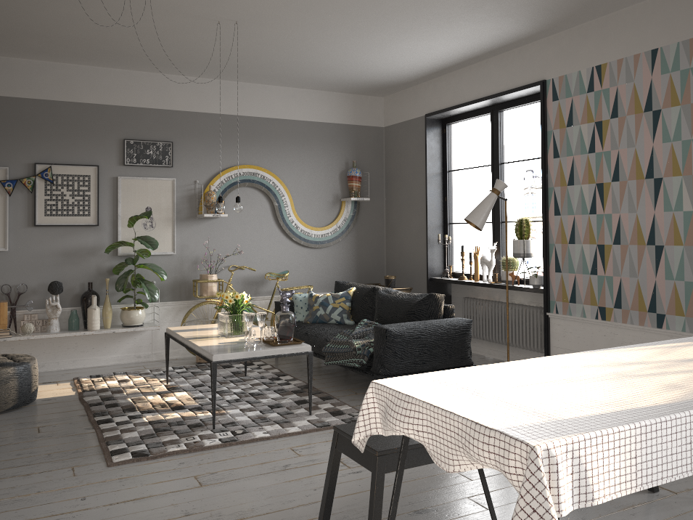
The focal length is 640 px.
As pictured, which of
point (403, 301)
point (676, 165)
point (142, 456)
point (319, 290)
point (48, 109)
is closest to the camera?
point (142, 456)

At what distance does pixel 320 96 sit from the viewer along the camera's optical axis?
755 cm

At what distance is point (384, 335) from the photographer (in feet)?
16.1

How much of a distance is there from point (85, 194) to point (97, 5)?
2.25m

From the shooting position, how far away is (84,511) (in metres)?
3.15

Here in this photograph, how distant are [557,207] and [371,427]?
12.3 feet

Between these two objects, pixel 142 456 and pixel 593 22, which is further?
pixel 593 22

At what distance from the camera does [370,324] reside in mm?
5598

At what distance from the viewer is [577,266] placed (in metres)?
5.29

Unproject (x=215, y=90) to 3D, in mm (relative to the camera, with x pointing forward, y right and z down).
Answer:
(6961, -1443, -1860)

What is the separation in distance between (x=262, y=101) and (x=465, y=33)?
2721 mm

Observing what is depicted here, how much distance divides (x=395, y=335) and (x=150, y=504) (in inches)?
87.4

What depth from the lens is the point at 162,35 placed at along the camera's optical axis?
17.7 feet

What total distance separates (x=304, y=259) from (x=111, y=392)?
9.24 ft

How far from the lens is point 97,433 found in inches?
169

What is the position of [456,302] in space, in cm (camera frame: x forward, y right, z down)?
(723, 124, 47)

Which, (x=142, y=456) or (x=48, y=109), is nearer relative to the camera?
(x=142, y=456)

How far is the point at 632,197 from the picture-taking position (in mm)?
4789

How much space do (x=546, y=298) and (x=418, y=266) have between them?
6.68 ft

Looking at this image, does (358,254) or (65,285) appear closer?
(65,285)

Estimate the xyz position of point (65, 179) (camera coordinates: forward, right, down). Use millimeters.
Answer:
(6294, -2751, -788)

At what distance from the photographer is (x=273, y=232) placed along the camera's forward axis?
734 cm

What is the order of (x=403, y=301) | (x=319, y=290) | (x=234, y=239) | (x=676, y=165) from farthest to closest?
(x=319, y=290) → (x=234, y=239) → (x=403, y=301) → (x=676, y=165)
